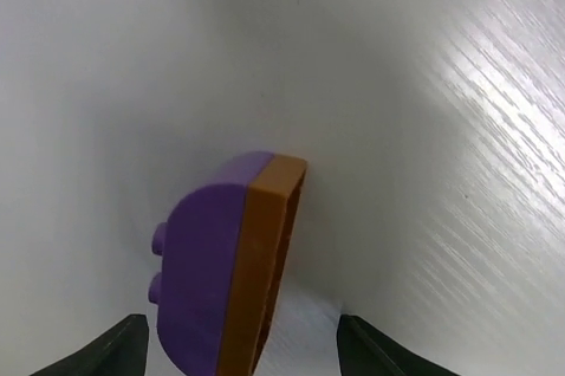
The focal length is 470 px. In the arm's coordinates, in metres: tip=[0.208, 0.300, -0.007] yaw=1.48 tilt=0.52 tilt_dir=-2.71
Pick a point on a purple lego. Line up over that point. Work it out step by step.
Purple lego: at (196, 244)
Going straight down, the gripper lands at: (242, 323)
Error right in the image ≈ -0.005 m
Error up in the image ≈ 0.036 m
Image right, in the arm's axes = (cos(yaw), sin(yaw)) = (cos(1.48), sin(1.48)) = (0.091, 0.996)
Image up, in the arm's axes = (-sin(yaw), cos(yaw)) = (-0.996, 0.091)
Move = error right × image right + error up × image up = -0.005 × (0.091, 0.996) + 0.036 × (-0.996, 0.091) = (-0.036, -0.002) m
New position = tip + move = (0.208, 0.300) + (-0.036, -0.002) = (0.172, 0.298) m
Length of the move = √((-0.036)² + (-0.002)²) = 0.036 m
Lined up already (within 0.02 m)? 0.036 ≥ 0.02, so no
